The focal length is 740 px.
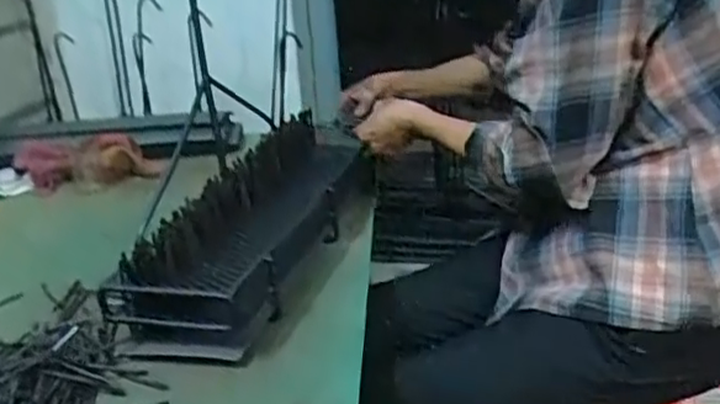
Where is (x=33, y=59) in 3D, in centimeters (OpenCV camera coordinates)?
(-89.1, -38.9, 201.4)

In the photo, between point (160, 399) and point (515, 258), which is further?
point (515, 258)

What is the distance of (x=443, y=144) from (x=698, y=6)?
336 mm

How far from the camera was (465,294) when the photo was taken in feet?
3.377

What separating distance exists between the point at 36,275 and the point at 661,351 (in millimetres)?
778

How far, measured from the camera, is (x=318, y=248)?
0.973 m

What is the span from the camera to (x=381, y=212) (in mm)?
1302

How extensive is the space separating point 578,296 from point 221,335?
386 millimetres

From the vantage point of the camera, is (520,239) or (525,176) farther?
(520,239)

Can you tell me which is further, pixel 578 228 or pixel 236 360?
pixel 578 228

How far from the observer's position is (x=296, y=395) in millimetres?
675

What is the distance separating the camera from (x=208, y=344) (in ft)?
2.407

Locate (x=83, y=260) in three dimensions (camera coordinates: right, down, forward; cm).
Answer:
(-38.5, 8.1, 102.6)

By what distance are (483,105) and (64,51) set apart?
1.295m

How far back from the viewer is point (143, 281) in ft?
2.416

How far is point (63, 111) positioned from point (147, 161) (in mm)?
887

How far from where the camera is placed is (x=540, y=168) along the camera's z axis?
2.671ft

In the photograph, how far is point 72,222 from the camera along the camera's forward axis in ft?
3.779

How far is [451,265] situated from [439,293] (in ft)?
0.149

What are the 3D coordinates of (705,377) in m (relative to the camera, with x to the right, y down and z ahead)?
(0.391, 0.199, 0.833)

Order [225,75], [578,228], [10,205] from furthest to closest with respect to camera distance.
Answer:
[225,75]
[10,205]
[578,228]

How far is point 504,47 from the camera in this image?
3.633 ft

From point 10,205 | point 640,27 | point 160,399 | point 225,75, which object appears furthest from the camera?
point 225,75
